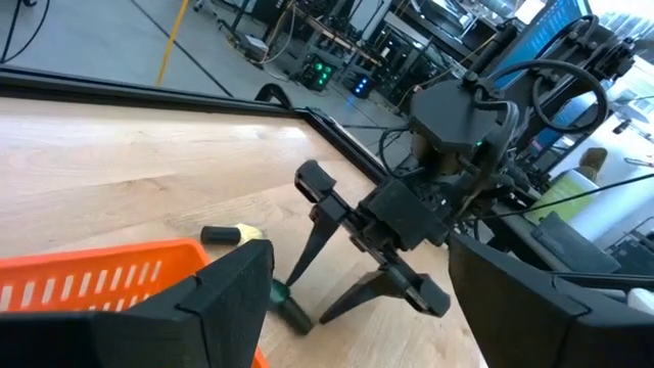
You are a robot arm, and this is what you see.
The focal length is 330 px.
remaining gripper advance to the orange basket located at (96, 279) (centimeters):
4
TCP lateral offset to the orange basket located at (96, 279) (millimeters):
left 128
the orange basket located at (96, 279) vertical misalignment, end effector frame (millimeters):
down 45
